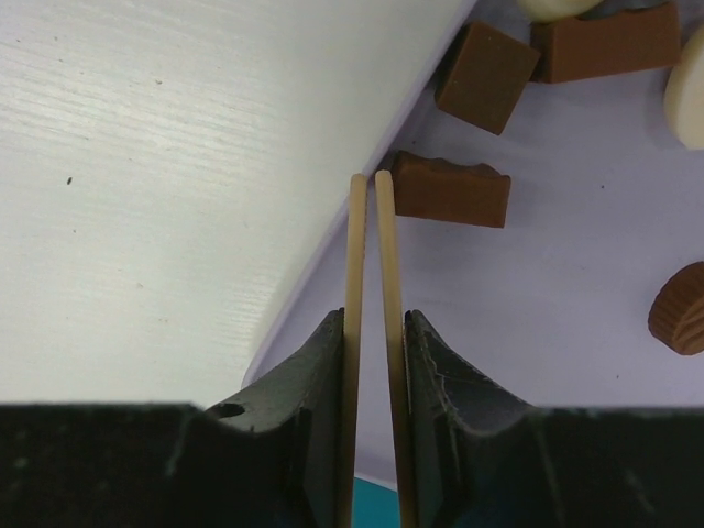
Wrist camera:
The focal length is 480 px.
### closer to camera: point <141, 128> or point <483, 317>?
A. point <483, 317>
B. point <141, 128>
B

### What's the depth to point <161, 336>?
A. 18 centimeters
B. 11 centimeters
A

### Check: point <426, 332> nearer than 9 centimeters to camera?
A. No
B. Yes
A

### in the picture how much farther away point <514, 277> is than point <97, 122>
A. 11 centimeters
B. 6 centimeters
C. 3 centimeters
C

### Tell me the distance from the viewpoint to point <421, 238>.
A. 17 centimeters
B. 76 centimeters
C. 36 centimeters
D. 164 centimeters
A

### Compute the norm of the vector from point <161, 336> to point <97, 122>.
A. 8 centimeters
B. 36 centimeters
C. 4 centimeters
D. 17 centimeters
A

